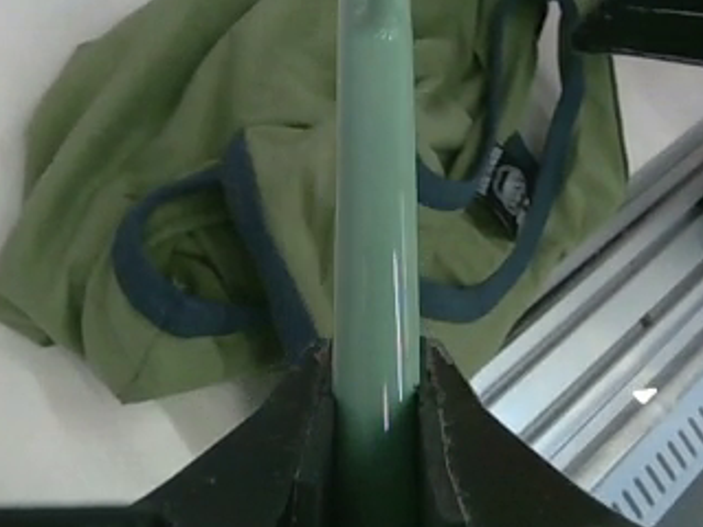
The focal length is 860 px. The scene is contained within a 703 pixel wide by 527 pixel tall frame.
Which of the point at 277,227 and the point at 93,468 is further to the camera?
the point at 93,468

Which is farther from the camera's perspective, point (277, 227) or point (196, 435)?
point (196, 435)

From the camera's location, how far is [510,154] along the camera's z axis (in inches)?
18.24

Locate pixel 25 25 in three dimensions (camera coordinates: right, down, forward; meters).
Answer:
(-0.153, -0.112, 0.403)

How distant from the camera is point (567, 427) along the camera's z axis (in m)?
0.465

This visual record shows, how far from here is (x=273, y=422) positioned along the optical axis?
10.3 cm

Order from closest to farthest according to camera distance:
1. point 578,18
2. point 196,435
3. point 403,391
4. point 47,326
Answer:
point 403,391 → point 47,326 → point 196,435 → point 578,18

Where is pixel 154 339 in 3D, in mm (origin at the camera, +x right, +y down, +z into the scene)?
(-74, 28, 326)

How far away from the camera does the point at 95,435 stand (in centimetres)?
37.0

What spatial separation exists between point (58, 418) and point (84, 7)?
19.7cm

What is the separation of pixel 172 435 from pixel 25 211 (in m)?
0.115

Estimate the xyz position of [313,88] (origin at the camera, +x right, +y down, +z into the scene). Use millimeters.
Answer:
(-18, -82, 402)

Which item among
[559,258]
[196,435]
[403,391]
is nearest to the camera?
[403,391]

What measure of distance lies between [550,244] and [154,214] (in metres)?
0.228

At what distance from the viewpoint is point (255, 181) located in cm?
31.5

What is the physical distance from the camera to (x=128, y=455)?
373mm

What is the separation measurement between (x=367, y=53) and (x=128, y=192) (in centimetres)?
26.2

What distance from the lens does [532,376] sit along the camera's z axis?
0.466 meters

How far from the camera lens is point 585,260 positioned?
0.504 m

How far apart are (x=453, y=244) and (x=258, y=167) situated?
0.446 ft

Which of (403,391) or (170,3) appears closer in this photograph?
(403,391)

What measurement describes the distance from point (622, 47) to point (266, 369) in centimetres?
22.4

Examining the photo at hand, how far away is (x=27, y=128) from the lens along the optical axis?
1.277ft
